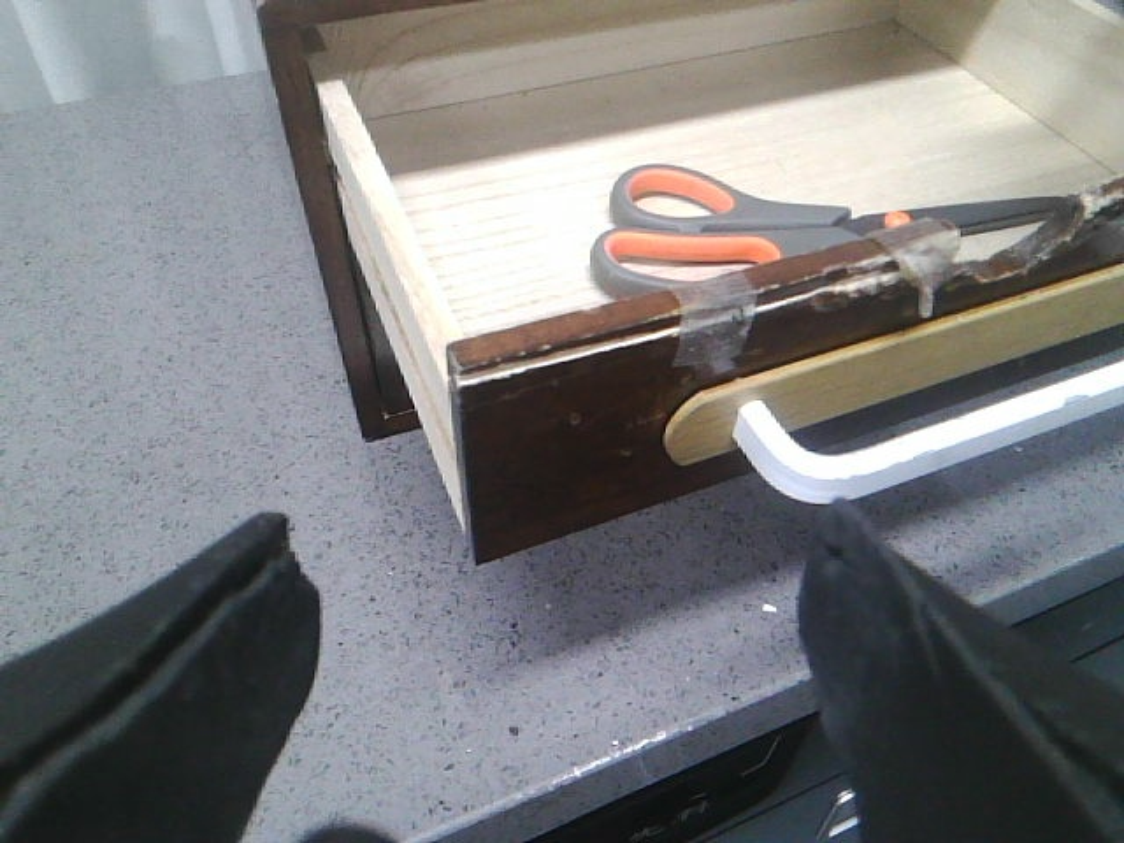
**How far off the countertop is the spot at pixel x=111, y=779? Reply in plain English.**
It's 9 in up.

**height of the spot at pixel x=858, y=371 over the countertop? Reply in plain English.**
It's 6 in up.

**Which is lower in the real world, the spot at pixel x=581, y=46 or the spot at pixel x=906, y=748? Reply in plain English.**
It's the spot at pixel x=581, y=46.

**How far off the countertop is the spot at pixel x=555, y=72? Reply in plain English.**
It's 5 in up.

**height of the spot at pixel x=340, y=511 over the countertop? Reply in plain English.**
It's 0 in up.

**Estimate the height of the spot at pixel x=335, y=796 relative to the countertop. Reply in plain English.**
It's 0 in up.

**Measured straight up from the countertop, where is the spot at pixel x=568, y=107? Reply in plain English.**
It's 5 in up.

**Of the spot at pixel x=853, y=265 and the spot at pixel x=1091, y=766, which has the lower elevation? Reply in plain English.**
It's the spot at pixel x=853, y=265.

